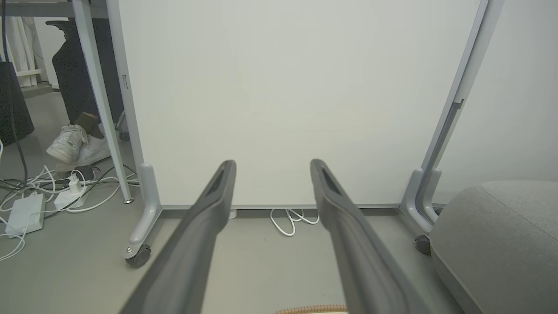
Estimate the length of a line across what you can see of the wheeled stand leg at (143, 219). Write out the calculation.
True size ≈ 28.5 cm
Edges: (135, 266), (153, 171)
Apparent size = √((153 - 135)² + (266 - 171)²) = 97 px
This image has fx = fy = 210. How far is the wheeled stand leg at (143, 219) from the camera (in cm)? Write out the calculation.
Distance from the camera = focal length · true size / apparent size = 210 · 28.5 / 97 = 61.7 cm
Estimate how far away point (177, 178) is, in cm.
71.2
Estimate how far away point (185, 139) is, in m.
0.659
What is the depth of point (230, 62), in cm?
58.1
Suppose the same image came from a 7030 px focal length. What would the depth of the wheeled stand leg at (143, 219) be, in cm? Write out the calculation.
Distance from the camera = focal length · true size / apparent size = 7030 · 28.5 / 97 = 2065.5 cm
